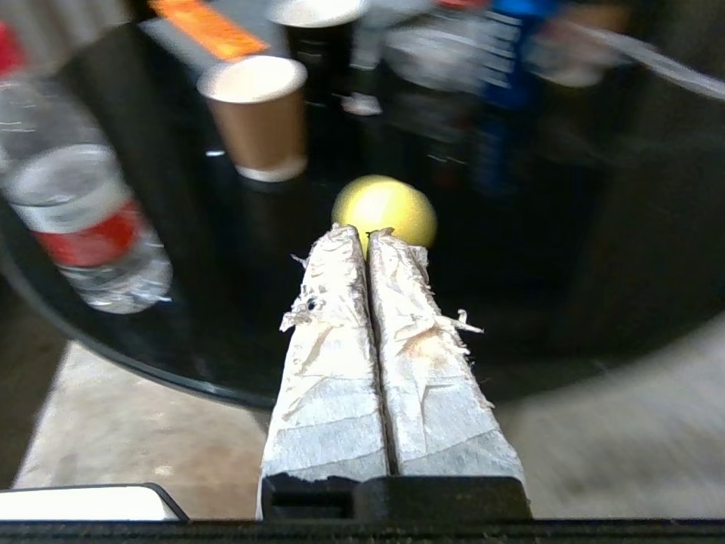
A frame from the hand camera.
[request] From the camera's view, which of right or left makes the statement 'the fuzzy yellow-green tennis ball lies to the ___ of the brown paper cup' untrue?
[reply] Left.
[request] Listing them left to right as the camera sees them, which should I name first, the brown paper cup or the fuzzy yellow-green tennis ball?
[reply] The brown paper cup.
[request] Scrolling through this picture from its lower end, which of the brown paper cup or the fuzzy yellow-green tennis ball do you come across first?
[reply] The fuzzy yellow-green tennis ball.
